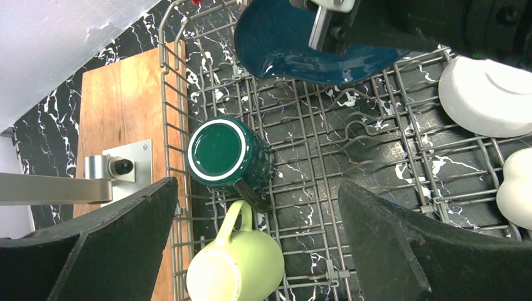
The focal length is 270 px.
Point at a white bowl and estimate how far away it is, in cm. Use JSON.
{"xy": [484, 89], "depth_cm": 26.2}
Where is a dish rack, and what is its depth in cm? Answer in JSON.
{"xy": [368, 131], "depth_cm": 34.1}
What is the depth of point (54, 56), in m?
0.512
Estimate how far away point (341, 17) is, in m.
0.117
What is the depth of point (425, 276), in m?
0.074
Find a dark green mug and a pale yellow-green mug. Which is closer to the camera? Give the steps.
Dark green mug: at (229, 155), depth ≈ 29.1 cm
Pale yellow-green mug: at (235, 272), depth ≈ 24.2 cm
Compare the depths: 24.2 < 29.1
Answer: pale yellow-green mug
